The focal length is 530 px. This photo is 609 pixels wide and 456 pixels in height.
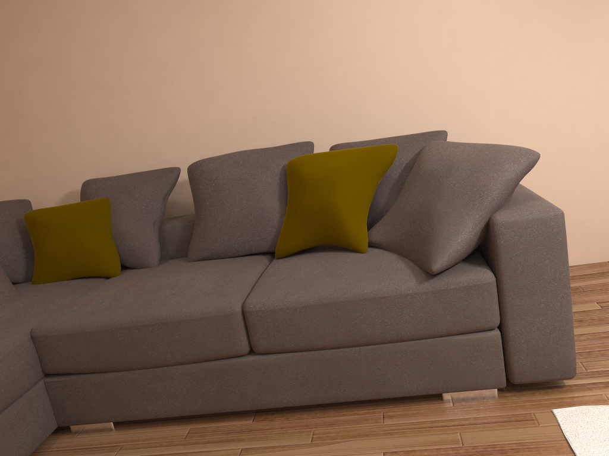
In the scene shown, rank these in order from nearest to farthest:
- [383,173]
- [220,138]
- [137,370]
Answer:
[137,370], [383,173], [220,138]

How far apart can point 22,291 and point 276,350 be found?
5.37 ft

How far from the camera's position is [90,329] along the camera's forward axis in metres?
2.30

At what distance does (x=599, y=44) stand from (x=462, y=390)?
2.24m

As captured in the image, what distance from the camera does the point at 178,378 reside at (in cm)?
231

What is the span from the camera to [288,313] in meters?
2.16

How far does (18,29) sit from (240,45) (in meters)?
1.52

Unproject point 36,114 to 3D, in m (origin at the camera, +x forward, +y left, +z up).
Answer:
(3.65, 1.85, 0.79)

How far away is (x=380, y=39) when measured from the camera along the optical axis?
322 cm

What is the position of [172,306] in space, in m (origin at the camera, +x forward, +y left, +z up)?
(2.28, 0.57, -0.34)

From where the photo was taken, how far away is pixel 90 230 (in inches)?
121

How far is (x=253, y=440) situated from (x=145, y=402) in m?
0.55

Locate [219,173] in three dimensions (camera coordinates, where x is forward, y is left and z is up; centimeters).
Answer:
(295, 48, 30)

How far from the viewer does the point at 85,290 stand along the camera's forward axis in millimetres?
2862

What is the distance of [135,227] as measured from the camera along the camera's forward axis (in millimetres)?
3108

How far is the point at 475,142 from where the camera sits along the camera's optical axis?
3290 millimetres

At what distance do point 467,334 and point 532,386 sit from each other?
1.28 feet

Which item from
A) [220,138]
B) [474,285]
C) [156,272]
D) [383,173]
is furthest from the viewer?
[220,138]

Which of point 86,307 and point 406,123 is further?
point 406,123

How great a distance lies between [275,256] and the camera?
2.94 metres

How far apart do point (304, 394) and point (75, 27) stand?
110 inches

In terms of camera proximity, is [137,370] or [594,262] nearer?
[137,370]
